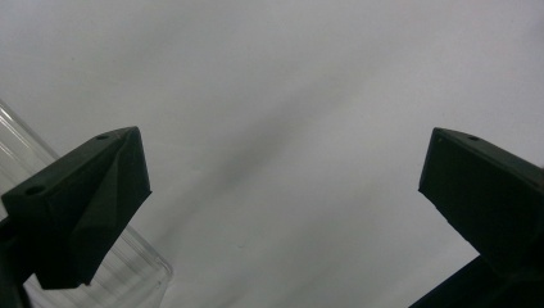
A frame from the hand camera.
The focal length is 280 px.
**Question:** Who's farther from the camera here, the point at (236, 282) or the point at (80, 125)? Answer in a sentence.
**Answer:** When the point at (236, 282) and the point at (80, 125) are compared by camera distance, the farther is the point at (236, 282).

**Question:** Who's farther from the camera here, the point at (501, 191) or the point at (200, 134)? Answer in a sentence.
**Answer:** When the point at (501, 191) and the point at (200, 134) are compared by camera distance, the farther is the point at (200, 134).

**Question:** Who's farther from the camera here, the point at (190, 50) or the point at (394, 168)? Answer in a sentence.
**Answer:** When the point at (190, 50) and the point at (394, 168) are compared by camera distance, the farther is the point at (394, 168).

**Question:** In the actual world, the point at (190, 50) is how far from the point at (80, 125)? Answer in a sentence.
**Answer:** The estimated distance from the point at (80, 125) to the point at (190, 50) is 7.4 centimeters.

